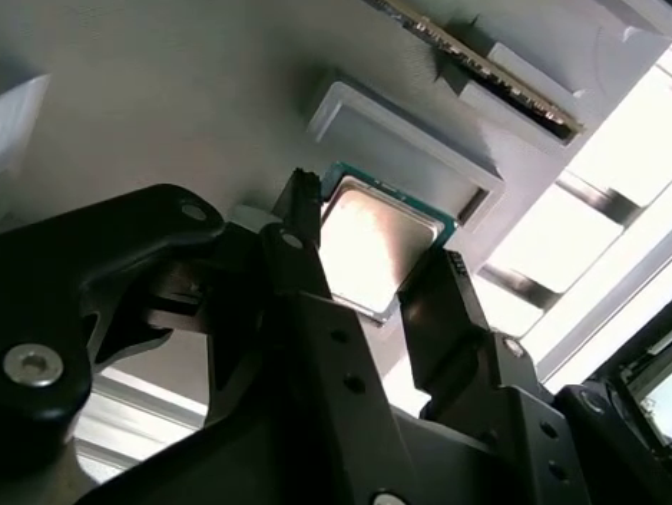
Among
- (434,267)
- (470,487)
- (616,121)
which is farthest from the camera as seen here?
(616,121)

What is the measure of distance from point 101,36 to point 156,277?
8.4 centimetres

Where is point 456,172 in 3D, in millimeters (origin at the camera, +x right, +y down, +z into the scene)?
(34, -22, 162)

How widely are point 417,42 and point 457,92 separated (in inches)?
0.93

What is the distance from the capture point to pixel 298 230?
0.392 ft

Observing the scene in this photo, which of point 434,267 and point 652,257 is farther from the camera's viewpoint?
point 652,257

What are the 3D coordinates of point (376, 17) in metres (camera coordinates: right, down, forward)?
(0.010, -0.061, 0.151)

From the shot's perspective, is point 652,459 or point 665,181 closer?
point 652,459

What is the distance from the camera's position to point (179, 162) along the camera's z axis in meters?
0.169

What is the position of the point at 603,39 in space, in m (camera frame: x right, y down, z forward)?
(0.072, -0.057, 0.154)

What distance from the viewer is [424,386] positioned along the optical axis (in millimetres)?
132

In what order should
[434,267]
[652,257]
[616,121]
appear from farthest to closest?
[652,257], [616,121], [434,267]

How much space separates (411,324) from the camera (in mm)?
150

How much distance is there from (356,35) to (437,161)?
4.0 cm

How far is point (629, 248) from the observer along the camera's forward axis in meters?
0.196

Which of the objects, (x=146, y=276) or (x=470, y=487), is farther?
(x=146, y=276)

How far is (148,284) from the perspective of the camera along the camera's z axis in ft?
0.342

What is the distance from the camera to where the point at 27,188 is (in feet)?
0.567

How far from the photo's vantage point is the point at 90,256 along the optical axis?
0.086m

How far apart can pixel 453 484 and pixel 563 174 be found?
0.131m

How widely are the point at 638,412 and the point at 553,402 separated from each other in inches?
46.13

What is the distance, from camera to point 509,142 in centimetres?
16.6

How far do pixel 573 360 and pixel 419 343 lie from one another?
0.105m
